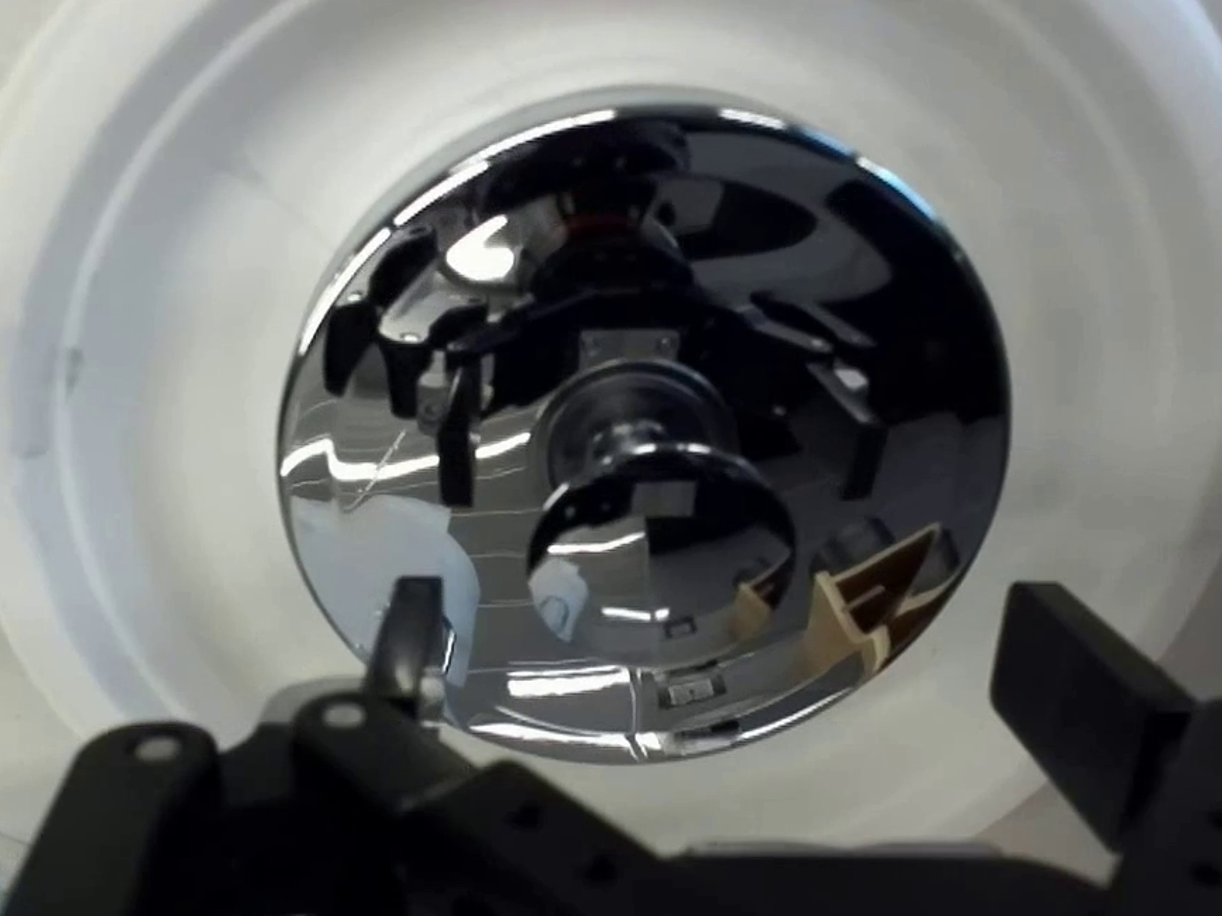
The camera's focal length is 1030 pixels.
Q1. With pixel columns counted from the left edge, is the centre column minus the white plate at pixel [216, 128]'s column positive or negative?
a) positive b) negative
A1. a)

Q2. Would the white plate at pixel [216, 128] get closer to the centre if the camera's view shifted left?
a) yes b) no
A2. a)

